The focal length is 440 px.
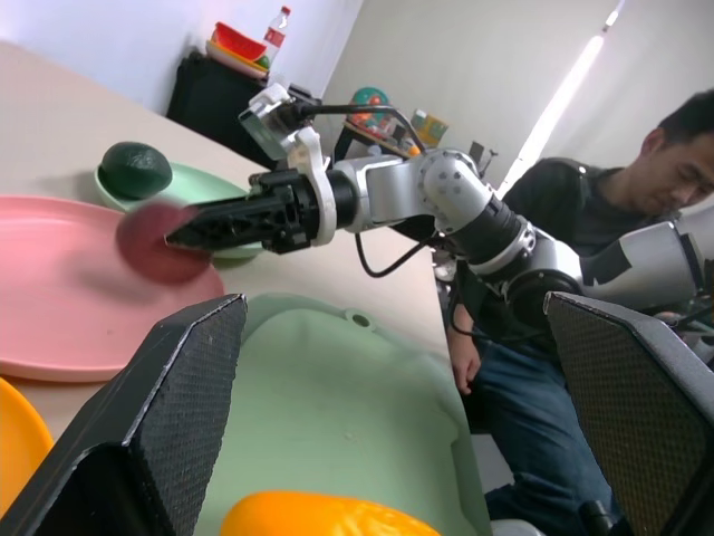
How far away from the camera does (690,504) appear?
0.198 ft

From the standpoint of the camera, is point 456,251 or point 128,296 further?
point 456,251

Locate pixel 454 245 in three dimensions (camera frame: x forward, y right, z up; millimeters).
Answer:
(381, 83, 22)

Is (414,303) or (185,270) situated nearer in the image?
(185,270)

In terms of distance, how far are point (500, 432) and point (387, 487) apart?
28.69 inches

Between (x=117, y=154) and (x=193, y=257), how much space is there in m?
0.189

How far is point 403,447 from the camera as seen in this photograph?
298mm

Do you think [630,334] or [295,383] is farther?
[295,383]

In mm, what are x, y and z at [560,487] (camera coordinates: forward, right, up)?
(805, 374, -404)

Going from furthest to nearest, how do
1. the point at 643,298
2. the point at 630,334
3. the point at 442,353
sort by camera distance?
the point at 442,353, the point at 643,298, the point at 630,334

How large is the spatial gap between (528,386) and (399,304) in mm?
544

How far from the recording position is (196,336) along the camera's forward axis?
7.5cm

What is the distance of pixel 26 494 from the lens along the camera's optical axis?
5.3cm

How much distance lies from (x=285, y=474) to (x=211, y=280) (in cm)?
16.5

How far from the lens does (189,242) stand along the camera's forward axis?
0.286 metres

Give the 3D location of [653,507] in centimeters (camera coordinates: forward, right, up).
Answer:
(6.6, 4.5, -3.6)

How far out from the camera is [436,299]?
0.593m

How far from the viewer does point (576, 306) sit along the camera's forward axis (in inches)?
3.59

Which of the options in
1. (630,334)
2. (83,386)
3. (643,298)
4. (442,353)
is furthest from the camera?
(442,353)

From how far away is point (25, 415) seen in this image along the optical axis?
0.187m

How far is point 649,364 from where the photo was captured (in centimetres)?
6.7

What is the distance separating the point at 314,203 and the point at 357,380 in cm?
13.9

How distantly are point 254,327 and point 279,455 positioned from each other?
115 mm
